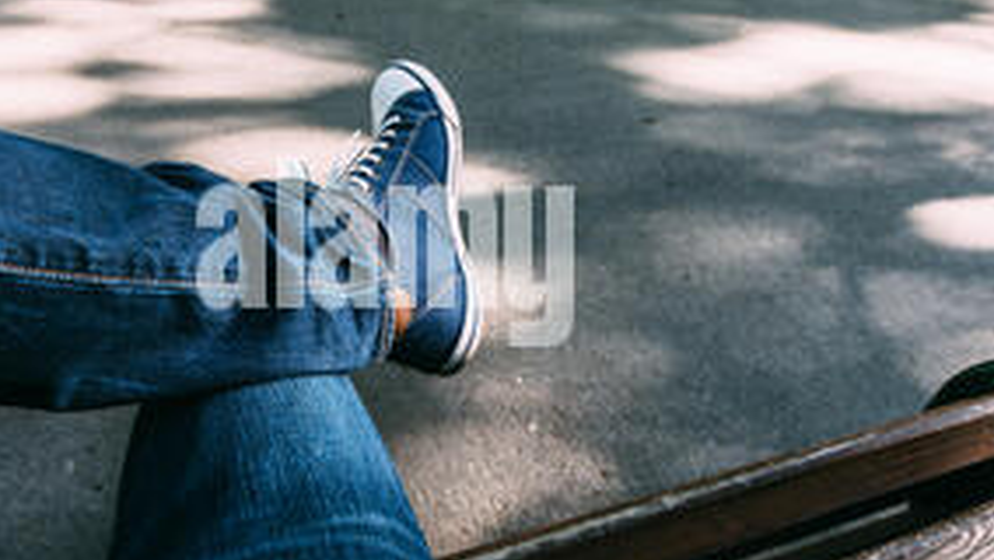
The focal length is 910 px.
Comparing the blue sneaker and the spot at (750, 243), the more distant object is the spot at (750, 243).
From the spot at (897, 250) to the blue sneaker near (421, 215) it is 56 cm.
The range from the camera to the spot at (771, 250) is 94 cm.
Measured point to point, the spot at (488, 190) and the spot at (750, 243) are 28 cm apart.
In this image, the depth of the spot at (897, 250) is roughly 94 cm.
The range from the camera to the spot at (488, 190) is 101 cm.
